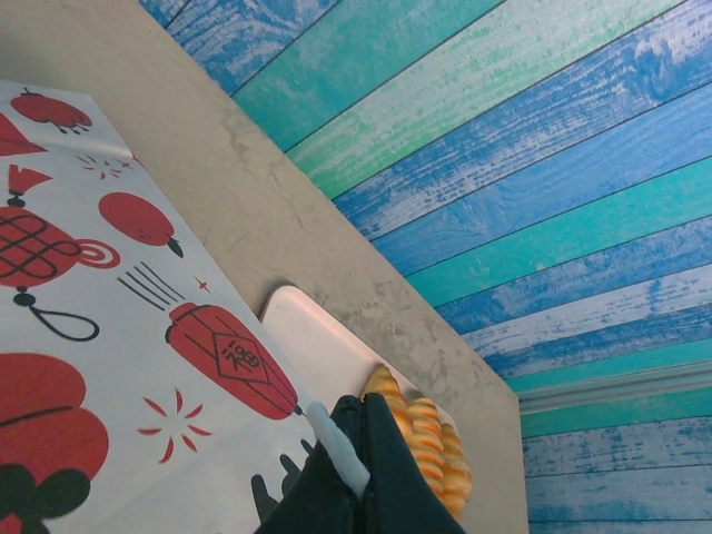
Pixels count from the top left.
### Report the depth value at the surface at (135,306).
around 170 mm

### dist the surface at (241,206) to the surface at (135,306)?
around 304 mm

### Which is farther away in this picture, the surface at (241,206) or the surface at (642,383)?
the surface at (642,383)

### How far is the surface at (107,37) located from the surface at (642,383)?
around 983 mm

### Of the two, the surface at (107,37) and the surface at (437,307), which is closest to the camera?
the surface at (107,37)

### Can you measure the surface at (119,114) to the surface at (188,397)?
around 325 mm

